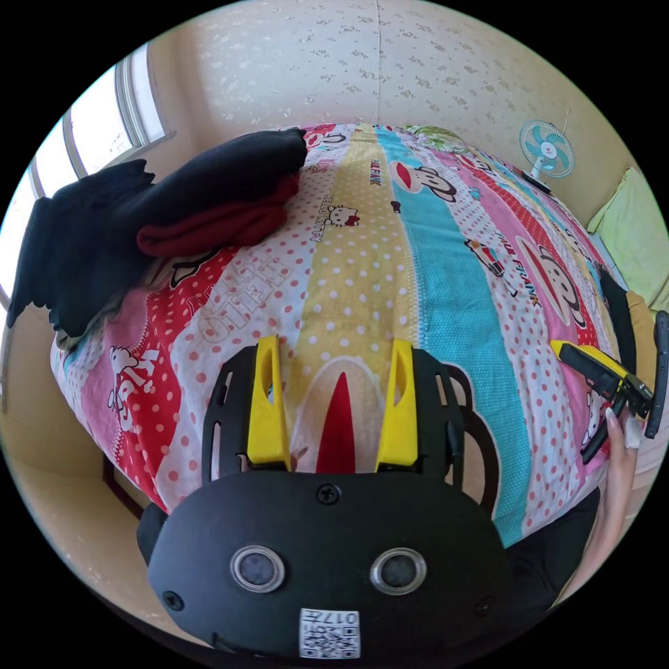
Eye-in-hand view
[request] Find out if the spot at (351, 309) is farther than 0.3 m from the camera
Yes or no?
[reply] No
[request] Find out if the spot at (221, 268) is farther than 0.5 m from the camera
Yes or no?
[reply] No
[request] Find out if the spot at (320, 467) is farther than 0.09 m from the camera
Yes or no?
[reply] Yes
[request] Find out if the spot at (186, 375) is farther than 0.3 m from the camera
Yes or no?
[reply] No
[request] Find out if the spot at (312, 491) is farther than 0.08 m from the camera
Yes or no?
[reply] No
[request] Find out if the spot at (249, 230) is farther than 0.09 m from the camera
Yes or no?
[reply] Yes
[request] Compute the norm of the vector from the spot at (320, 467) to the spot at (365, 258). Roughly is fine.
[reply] 0.20 m
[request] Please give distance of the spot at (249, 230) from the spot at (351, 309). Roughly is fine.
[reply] 0.17 m
